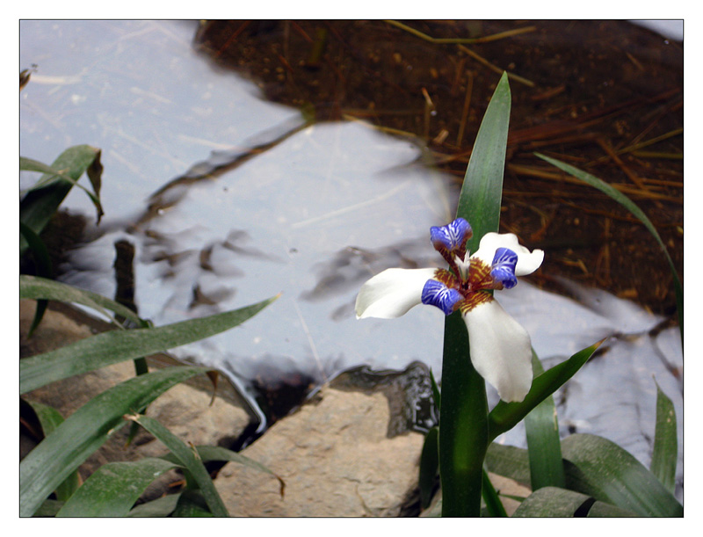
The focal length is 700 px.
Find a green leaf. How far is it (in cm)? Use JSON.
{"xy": [457, 351], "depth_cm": 35.1}
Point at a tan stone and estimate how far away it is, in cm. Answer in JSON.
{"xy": [328, 462], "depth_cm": 52.7}
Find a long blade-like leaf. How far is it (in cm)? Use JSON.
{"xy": [125, 346], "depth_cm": 44.8}
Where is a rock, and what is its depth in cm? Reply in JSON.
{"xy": [165, 408], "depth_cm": 55.1}
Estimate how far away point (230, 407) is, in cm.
57.1
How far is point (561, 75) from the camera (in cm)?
72.1
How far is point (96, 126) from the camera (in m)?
0.699
